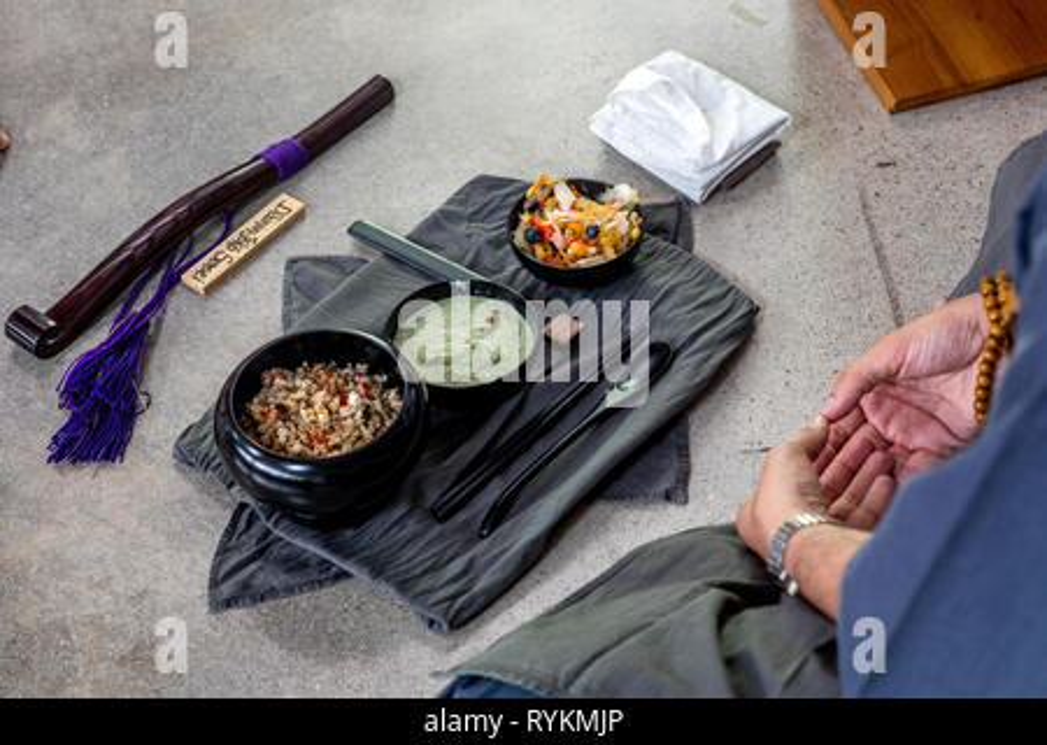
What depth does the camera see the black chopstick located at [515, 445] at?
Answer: about 115.0 cm
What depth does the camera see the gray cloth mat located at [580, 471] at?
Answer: about 113.7 cm
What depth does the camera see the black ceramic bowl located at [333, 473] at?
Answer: about 105.8 cm
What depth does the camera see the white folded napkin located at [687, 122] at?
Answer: about 134.4 cm
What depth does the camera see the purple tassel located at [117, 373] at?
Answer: about 122.9 cm
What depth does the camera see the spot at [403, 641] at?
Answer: about 108.4 cm
